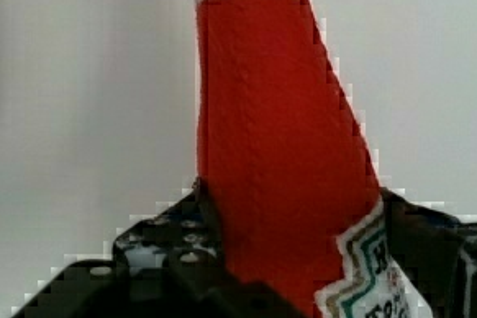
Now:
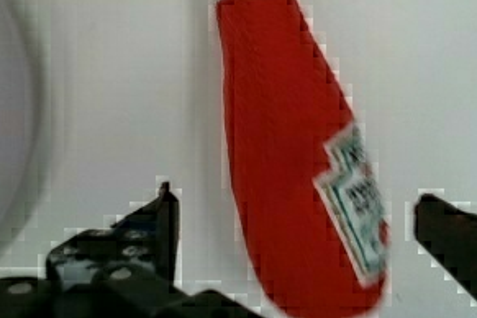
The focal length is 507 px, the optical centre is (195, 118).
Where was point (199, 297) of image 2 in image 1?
on the gripper
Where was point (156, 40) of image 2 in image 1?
hidden
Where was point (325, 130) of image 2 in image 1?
moved
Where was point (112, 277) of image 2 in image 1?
on the gripper
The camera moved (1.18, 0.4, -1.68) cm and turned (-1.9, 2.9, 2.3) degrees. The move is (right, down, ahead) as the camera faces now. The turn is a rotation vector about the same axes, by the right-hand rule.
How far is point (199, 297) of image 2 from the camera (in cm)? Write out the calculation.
In image 1: it moves with the camera, so can't triangulate
Estimated depth ≈ 8.7 cm
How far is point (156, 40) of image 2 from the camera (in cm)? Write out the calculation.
In image 1: hidden, so can't triangulate
Estimated depth ≈ 26.0 cm
